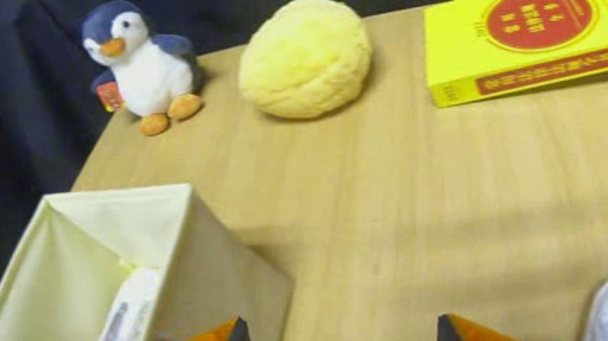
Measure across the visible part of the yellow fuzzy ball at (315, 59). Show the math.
Actual span: about 15.2 cm
Edges: (240, 59), (371, 59)
Span in the image = 371 - 240 = 131 px
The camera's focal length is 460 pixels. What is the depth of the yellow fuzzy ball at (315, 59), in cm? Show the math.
Distance = focal length * actual span / span in the image = 460 * 15.2 / 131 = 53.4 cm
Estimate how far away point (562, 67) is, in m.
0.425
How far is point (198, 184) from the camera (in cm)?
55.4
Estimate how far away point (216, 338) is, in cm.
12.9
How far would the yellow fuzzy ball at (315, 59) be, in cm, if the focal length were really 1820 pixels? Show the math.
Distance = focal length * actual span / span in the image = 1820 * 15.2 / 131 = 211.2 cm
